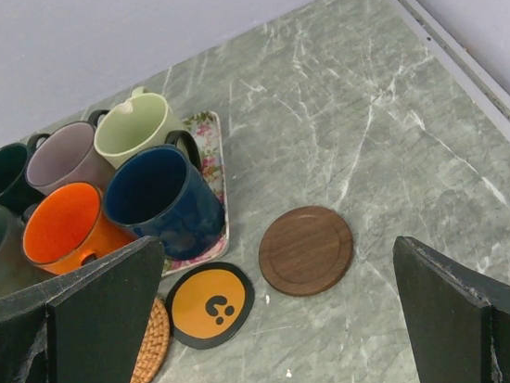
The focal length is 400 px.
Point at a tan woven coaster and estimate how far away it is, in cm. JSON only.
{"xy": [153, 351], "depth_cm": 36.1}
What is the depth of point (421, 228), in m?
0.35
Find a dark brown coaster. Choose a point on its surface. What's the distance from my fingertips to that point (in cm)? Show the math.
Where the fingertips would meet: pixel (277, 244), depth ≈ 14.9 cm
Dark brown coaster: pixel (306, 251), depth ≈ 37.1 cm
Forward = object depth - fingertip depth = 37.1 - 14.9 = 22.2 cm
Right of the fingertips ≈ 1.8 cm
Down from the fingertips ≈ 3.4 cm
Distance = √(forward² + right² + down²) = √(22.2² + 1.8² + 3.4²) = 22.5 cm
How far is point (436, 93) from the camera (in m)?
0.43
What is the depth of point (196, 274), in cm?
39.8
